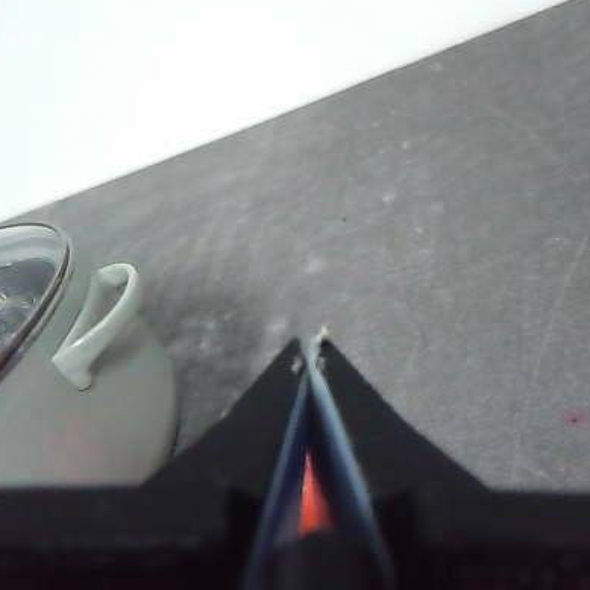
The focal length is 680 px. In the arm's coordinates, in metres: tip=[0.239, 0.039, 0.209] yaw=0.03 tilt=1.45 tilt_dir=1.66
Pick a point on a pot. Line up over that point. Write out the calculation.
Pot: pixel (11, 425)
Going straight down, the gripper lands: below the image
Offset right in the image ≈ -0.180 m
Offset up in the image ≈ 0.124 m
Image right, in the arm's axes = (cos(yaw), sin(yaw)) = (cos(0.03), sin(0.03)) = (1.000, 0.030)
Image up, in the arm's axes = (-sin(yaw), cos(yaw)) = (-0.030, 1.000)
Move = offset right × image right + offset up × image up = -0.180 × (1.000, 0.030) + 0.124 × (-0.030, 1.000) = (-0.184, 0.119) m
New position = tip + move = (0.239, 0.039) + (-0.184, 0.119) = (0.055, 0.158) m
Distance to move = √((-0.184)² + 0.119²) = 0.219 m
Lined up already (within 0.02 m)? 0.219 ≥ 0.02, so no
